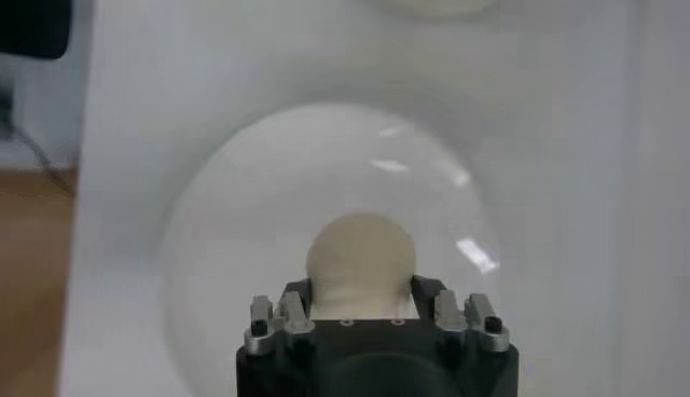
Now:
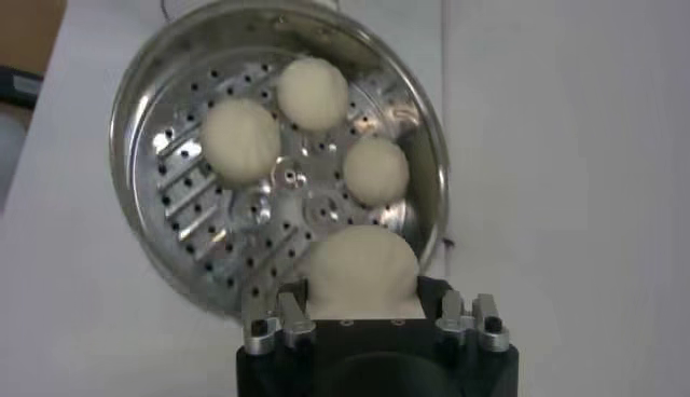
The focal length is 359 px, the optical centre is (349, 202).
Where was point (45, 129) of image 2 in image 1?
out of view
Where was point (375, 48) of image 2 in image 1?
out of view
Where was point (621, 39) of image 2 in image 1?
out of view
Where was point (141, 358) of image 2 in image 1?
[290, 51]
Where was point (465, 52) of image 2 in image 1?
out of view
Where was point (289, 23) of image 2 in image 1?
out of view
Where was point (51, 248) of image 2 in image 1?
out of view
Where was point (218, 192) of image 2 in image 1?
out of view
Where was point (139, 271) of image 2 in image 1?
out of view
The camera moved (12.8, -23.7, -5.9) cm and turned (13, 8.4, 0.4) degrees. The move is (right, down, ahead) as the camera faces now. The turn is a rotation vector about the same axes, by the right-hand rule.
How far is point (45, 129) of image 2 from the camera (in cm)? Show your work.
Same point in image 1: out of view, so can't triangulate
Depth ≈ 41.0 cm
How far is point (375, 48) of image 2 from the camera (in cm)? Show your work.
Same point in image 1: out of view, so can't triangulate
Depth ≈ 36.2 cm
